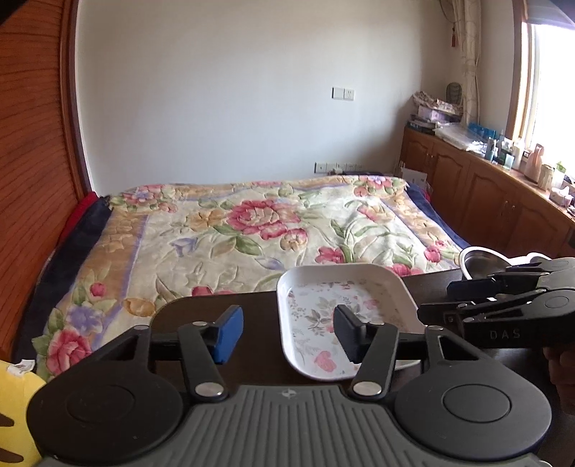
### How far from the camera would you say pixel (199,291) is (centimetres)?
64.8 centimetres

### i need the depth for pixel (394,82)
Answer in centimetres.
165.1 centimetres

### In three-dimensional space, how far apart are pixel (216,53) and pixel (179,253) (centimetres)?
140.5 centimetres

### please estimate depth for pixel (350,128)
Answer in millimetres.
1830 millimetres

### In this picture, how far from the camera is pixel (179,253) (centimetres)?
74.4 centimetres

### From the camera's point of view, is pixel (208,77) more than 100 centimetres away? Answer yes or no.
yes

